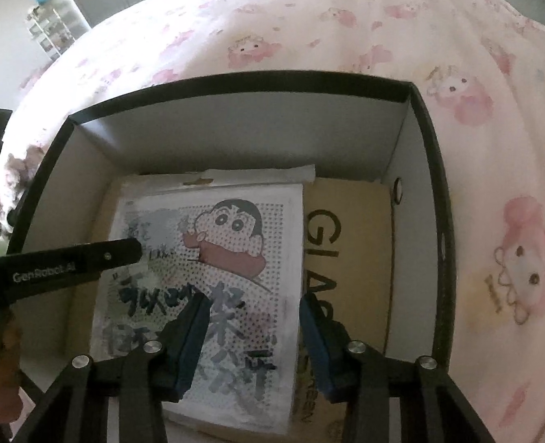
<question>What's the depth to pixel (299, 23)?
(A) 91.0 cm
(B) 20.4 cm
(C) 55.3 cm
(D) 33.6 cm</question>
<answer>(D)</answer>
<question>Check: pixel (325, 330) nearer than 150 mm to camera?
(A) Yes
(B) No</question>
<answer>(A)</answer>
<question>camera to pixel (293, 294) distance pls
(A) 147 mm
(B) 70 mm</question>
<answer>(A)</answer>
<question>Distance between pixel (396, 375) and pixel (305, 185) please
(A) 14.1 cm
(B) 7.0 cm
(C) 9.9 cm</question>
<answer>(A)</answer>
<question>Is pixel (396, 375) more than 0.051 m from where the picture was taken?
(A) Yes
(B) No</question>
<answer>(A)</answer>
